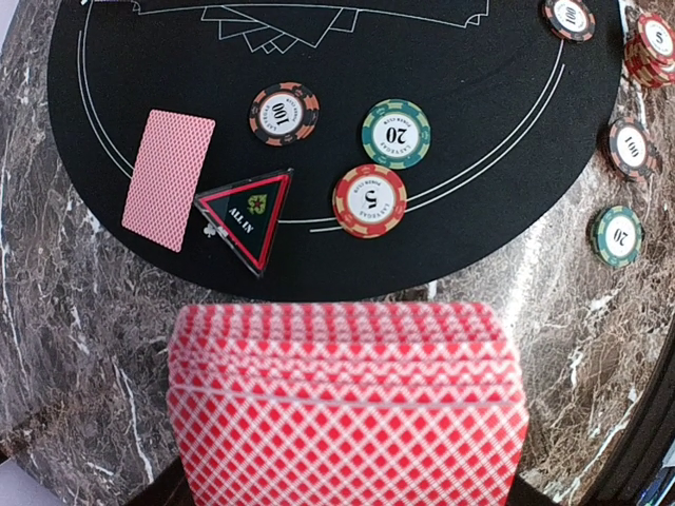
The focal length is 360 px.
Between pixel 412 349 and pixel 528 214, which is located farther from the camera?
pixel 528 214

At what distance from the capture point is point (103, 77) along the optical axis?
0.750ft

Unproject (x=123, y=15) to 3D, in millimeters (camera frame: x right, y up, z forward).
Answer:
(-169, 198, 220)

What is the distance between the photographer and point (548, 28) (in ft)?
0.584

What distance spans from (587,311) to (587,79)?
0.514 feet

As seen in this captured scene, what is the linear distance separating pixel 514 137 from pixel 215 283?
0.212 meters

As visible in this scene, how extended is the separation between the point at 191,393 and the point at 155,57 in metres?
0.258

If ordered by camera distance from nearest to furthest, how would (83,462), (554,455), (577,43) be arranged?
(577,43) → (554,455) → (83,462)

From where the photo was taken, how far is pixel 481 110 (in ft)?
0.637

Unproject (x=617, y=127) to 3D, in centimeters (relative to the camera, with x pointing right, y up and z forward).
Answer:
(18.6, 8.2, 17.0)

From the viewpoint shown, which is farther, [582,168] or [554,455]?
[554,455]

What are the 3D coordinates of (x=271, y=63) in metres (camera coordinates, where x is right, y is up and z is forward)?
(-0.036, 0.123, 0.209)

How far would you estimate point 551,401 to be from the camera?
0.688ft

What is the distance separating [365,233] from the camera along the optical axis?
0.204m

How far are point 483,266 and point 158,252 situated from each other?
21.6 centimetres

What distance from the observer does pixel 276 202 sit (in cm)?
21.5

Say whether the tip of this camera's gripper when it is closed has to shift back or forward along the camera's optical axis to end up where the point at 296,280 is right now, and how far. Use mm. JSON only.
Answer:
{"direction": "forward", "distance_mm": 131}

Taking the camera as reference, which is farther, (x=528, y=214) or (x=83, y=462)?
(x=83, y=462)

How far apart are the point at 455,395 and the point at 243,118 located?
0.212m

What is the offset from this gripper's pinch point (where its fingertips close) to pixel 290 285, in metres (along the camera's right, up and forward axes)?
(-0.026, 0.035, 0.132)

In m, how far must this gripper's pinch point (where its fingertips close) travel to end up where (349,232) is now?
0.139

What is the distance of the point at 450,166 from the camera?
7.93 inches

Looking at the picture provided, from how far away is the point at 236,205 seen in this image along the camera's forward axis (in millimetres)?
219

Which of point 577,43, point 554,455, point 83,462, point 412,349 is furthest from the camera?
point 83,462

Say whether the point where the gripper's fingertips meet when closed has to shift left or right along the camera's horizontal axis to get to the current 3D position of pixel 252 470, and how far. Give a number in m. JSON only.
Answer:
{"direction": "left", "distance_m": 0.016}

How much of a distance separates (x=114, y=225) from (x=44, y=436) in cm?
29.9

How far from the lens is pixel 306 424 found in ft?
0.175
